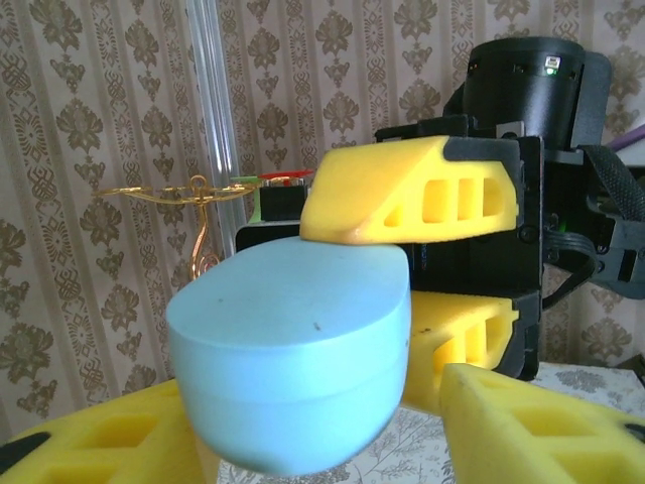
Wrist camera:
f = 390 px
- the spot at (120, 177) ↔ the case at (293, 353) distance (centimeters): 65.2
- the case at (293, 353) camera distance (centimeters): 4.8
- the spot at (120, 177) distance to camera (centimeters): 60.7
- measured depth of the spot at (287, 356) (centimeters): 4.8
- the spot at (131, 278) camera distance (centimeters): 62.3
